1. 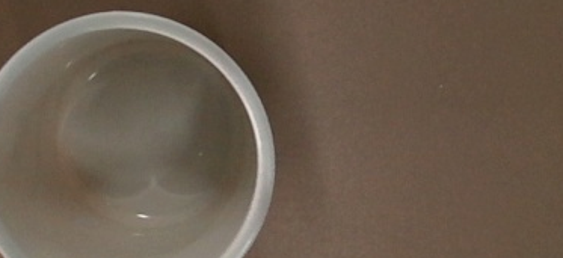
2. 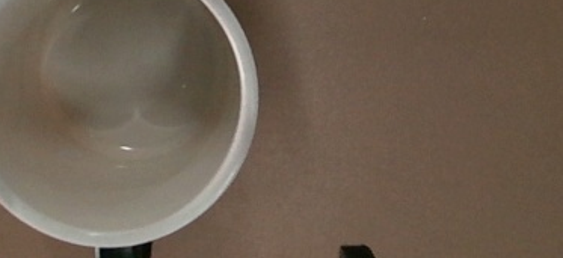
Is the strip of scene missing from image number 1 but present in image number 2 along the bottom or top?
bottom
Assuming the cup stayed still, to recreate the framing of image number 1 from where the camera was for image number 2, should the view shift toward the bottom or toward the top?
toward the top
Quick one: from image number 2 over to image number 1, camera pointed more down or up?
up
